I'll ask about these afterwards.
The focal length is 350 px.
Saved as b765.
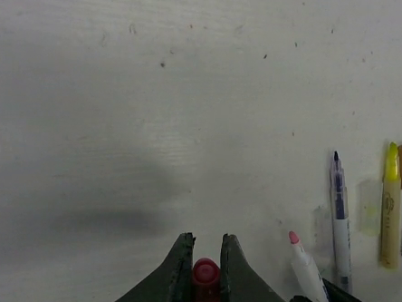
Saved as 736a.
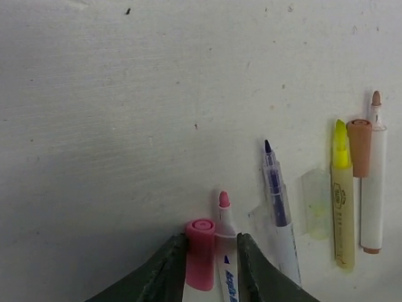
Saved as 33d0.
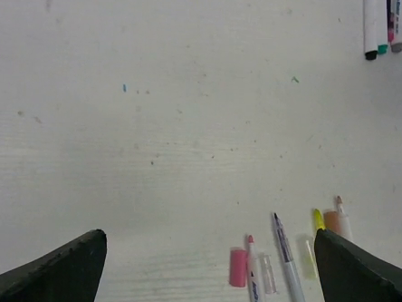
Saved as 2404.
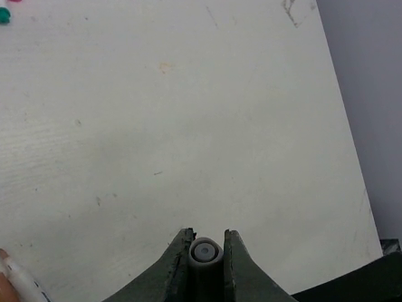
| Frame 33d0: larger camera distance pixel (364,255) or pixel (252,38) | Pixel (252,38). |
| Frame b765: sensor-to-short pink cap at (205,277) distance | 0.117 m. |
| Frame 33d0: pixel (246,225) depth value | 0.306 m. |
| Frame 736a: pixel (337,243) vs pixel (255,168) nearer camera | Pixel (255,168). |
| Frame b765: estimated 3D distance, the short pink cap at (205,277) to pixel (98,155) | 0.075 m. |
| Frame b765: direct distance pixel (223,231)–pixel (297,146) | 0.064 m. |
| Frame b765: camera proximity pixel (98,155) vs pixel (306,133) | Pixel (98,155). |
